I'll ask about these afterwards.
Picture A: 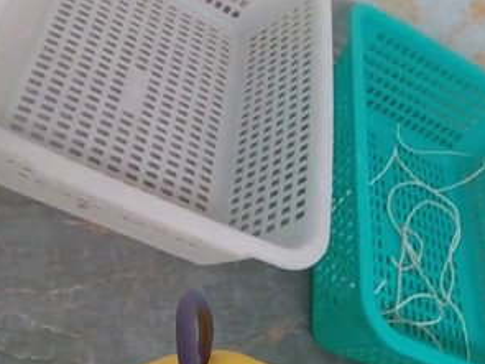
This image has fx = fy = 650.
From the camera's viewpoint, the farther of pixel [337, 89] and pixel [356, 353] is pixel [337, 89].
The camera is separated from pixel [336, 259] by 0.519 m.
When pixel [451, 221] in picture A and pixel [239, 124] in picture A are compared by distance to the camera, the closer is pixel [239, 124] in picture A.
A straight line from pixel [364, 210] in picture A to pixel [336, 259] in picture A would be 0.060 m long.
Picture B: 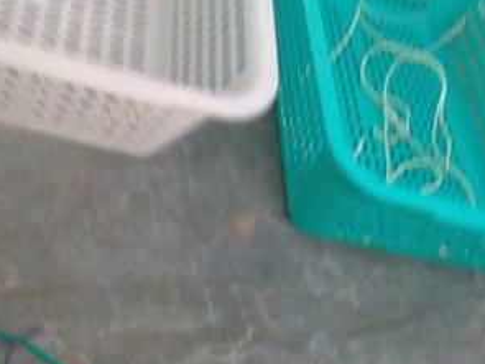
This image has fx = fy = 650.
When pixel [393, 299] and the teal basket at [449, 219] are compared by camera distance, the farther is pixel [393, 299].
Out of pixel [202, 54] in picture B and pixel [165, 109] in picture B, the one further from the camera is pixel [202, 54] in picture B.
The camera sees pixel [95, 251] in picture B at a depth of 0.367 m.
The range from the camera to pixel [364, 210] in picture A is 0.477 m.
